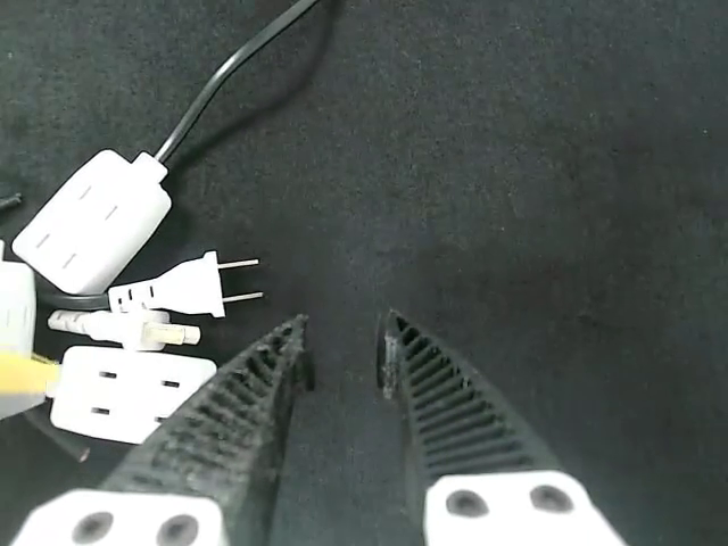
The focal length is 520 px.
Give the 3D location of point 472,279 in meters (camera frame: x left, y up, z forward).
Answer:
(-0.045, -0.005, 0.200)

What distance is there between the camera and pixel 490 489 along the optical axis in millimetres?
78

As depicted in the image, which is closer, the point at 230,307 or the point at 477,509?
the point at 477,509

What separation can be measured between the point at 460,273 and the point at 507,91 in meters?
0.079

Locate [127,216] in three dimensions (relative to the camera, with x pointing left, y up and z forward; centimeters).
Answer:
(8.1, 1.7, 18.3)

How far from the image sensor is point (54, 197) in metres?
0.183

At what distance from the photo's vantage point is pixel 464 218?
0.204 m

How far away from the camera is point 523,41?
218 millimetres

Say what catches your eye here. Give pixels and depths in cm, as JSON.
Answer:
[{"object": "desk", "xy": [547, 171], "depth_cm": 20.9}]

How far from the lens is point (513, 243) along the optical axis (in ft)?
0.666

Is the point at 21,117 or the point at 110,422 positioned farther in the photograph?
the point at 21,117

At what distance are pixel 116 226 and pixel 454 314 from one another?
12.7 centimetres

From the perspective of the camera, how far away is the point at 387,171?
20.6 centimetres

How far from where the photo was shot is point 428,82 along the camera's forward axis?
0.213 m

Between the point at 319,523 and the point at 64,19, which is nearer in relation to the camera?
the point at 319,523

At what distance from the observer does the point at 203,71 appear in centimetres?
21.0

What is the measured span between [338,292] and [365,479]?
0.068 meters

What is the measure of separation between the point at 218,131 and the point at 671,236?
0.185 m
